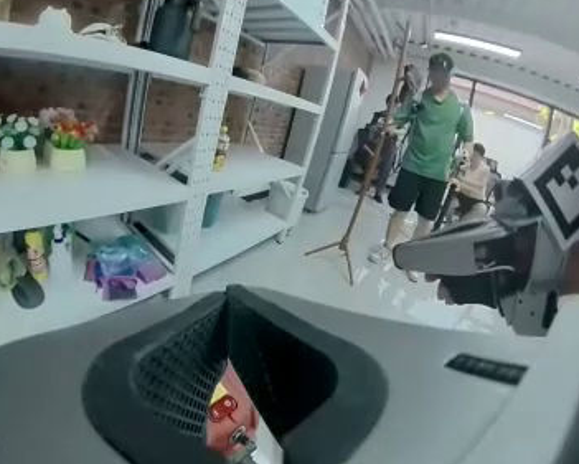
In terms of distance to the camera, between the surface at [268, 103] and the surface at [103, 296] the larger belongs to the surface at [268, 103].
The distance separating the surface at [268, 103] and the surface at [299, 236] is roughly 1.212 meters.
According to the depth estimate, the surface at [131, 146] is 1.051 meters from the camera.
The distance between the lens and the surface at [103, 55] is 0.357 meters.
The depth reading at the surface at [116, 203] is 0.604 meters.
